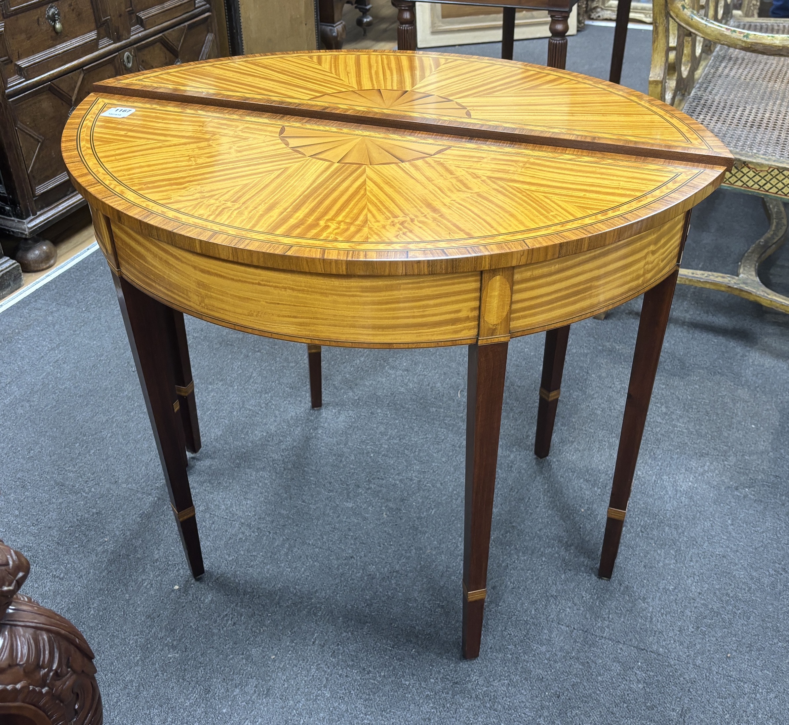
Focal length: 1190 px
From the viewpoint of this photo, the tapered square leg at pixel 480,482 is 1.80 m away.
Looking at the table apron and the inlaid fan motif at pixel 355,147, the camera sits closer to the table apron.
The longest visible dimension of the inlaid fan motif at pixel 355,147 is 0.26 m.
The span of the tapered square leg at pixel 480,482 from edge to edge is 0.04 m.
